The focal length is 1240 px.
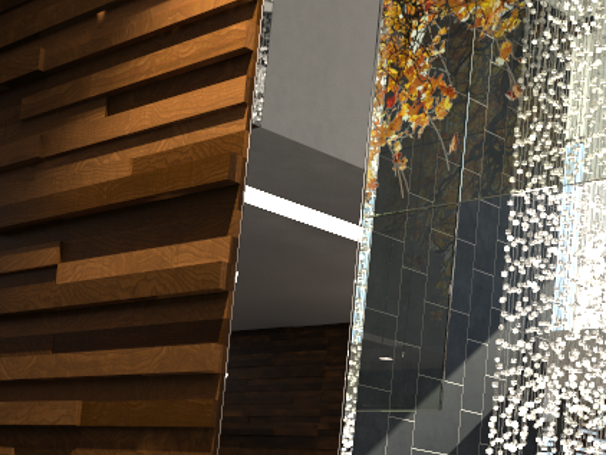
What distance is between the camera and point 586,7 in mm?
3308

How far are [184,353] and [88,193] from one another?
465 millimetres

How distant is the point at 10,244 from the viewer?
2644 millimetres

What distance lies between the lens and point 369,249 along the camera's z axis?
3617 millimetres

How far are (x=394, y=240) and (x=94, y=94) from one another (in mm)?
1285

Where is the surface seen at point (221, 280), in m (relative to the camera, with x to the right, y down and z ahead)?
(-0.14, 0.09, 2.11)

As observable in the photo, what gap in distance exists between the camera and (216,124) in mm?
2246

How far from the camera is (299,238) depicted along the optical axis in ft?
7.39

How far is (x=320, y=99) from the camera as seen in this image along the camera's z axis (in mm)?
2333

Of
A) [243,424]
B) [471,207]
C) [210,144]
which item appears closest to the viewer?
[243,424]

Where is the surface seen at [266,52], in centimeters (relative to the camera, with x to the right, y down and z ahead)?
(-7, -30, 224)

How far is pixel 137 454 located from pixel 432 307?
1398 mm

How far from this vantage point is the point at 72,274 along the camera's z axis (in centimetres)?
244

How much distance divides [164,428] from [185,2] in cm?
79

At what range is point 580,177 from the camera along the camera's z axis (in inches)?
125

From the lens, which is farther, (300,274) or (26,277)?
(26,277)

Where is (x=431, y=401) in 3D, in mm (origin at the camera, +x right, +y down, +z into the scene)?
(345, 465, 3323)

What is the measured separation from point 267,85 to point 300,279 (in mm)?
341

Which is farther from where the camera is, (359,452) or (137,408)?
(359,452)

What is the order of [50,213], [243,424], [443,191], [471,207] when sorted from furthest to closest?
[471,207], [443,191], [50,213], [243,424]

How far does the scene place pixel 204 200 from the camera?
87.4 inches

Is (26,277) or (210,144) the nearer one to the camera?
(210,144)

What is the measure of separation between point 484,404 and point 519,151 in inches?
267
